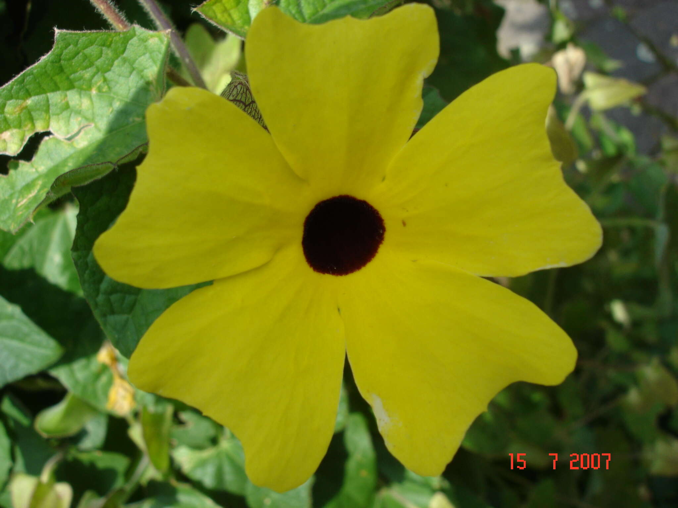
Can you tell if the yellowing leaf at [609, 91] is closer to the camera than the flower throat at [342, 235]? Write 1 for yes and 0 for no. 0
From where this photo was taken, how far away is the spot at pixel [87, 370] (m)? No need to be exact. 0.09 m
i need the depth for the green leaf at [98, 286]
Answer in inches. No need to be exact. 3 in
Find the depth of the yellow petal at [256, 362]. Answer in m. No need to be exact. 0.06 m
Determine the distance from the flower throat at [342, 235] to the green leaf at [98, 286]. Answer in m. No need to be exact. 0.02 m
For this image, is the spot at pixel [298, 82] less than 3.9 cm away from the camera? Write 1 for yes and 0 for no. 0
